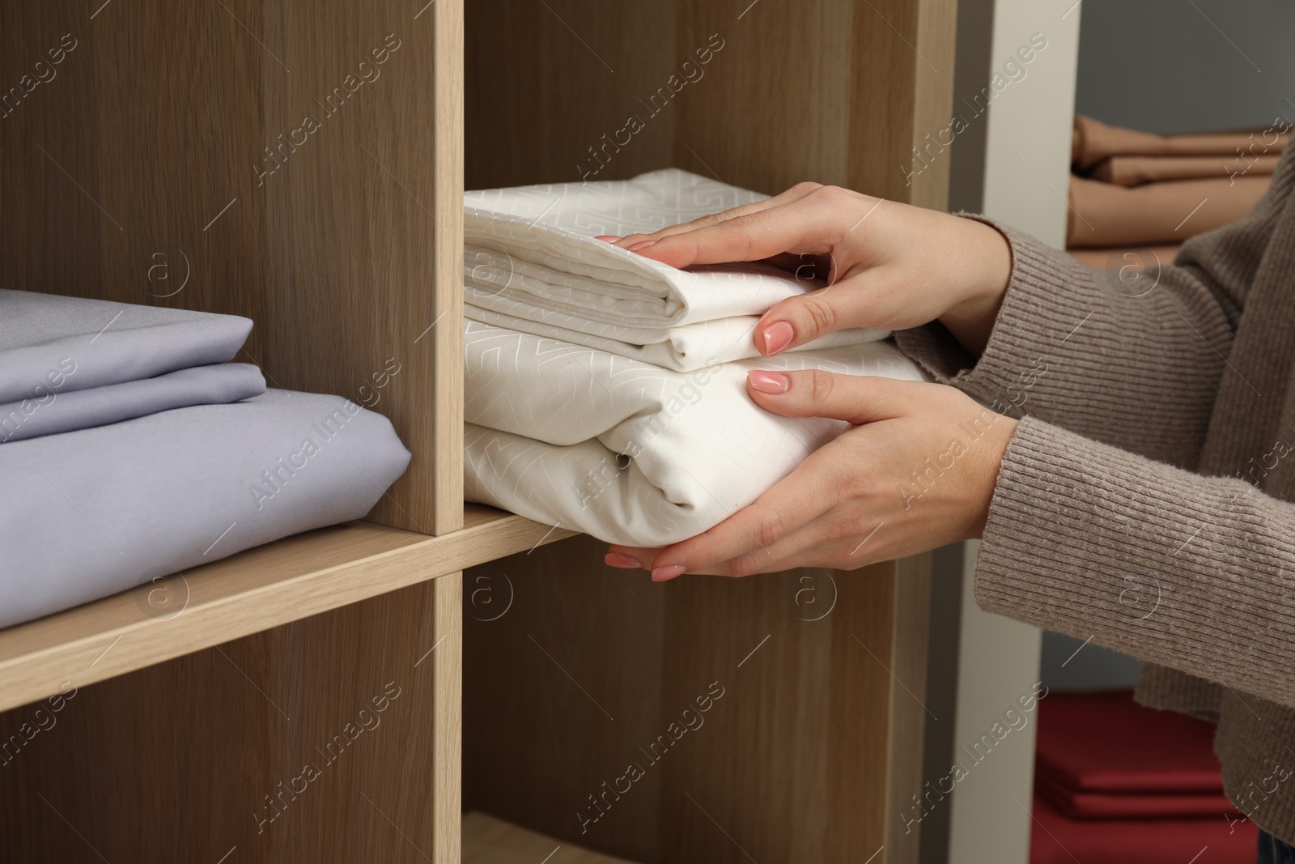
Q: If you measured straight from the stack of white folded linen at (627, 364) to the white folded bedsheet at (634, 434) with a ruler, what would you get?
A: About 3.8 centimetres
